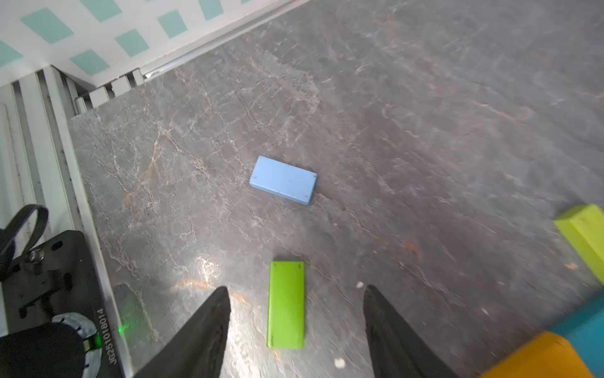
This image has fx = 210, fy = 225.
Q: What's the range from the camera to the light blue block at (277,177)?
1) 20.4cm
2) 12.1cm
3) 34.1cm
A: 1) 20.4cm
Q: Determine the lateral and vertical displacement of the end effector required to align it with the light blue block at (277,177) in the gripper's frame.
A: 2.0cm to the left and 0.2cm up
Q: Determine the axial distance between the fingertips and the green block at (286,286).
1) 10.4cm
2) 6.0cm
3) 31.3cm
4) 18.1cm
A: 2) 6.0cm
Q: How far sideways must you move the gripper to be aligned with the green block at (286,286)?
A: 1.0cm to the left
